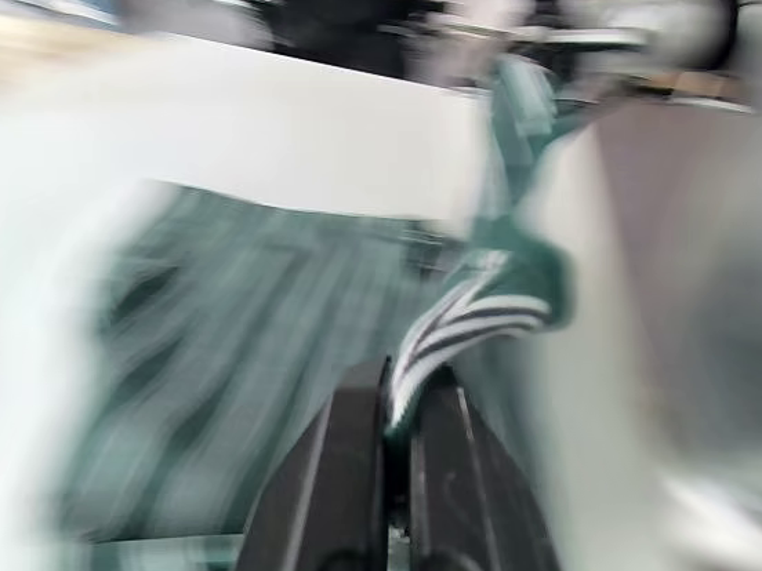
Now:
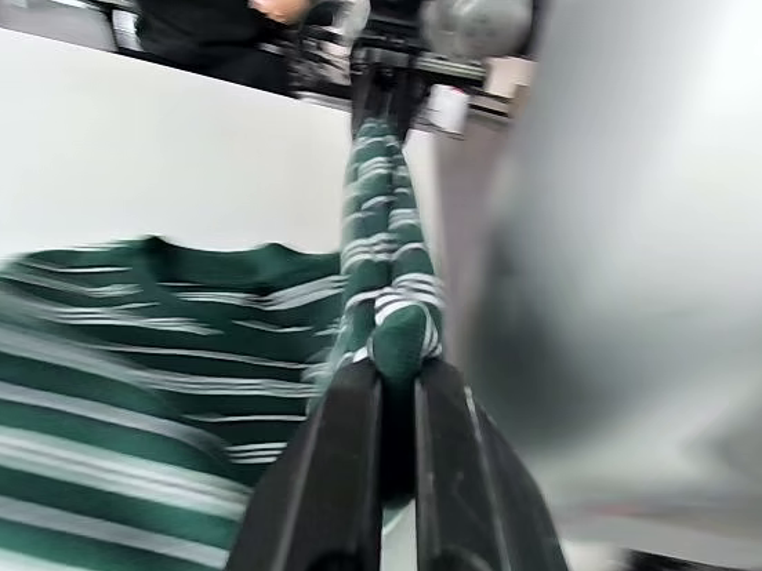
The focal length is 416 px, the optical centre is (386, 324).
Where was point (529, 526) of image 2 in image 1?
on the gripper
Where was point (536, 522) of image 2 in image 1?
on the gripper
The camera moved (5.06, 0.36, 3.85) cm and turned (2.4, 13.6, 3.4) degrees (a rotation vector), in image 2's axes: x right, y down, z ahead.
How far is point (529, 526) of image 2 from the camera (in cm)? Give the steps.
In image 1: it moves with the camera, so can't triangulate
Depth by eye ≈ 5.6 cm
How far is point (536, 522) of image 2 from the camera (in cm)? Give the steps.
In image 1: it moves with the camera, so can't triangulate
Depth by eye ≈ 5.7 cm
